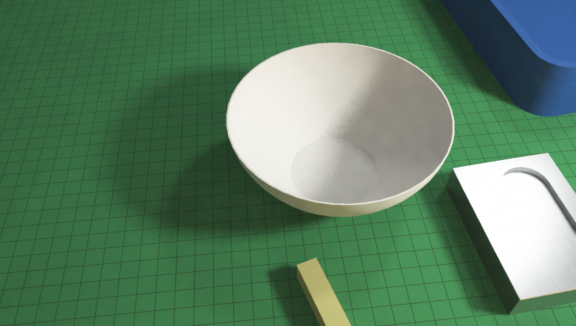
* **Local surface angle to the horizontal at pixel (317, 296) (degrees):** 1°
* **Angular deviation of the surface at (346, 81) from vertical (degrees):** 33°
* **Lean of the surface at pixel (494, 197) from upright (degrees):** 90°
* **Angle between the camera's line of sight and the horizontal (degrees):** 50°
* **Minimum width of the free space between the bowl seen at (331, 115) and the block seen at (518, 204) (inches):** 1.0 inches
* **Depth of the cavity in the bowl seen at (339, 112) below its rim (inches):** 2.8 inches
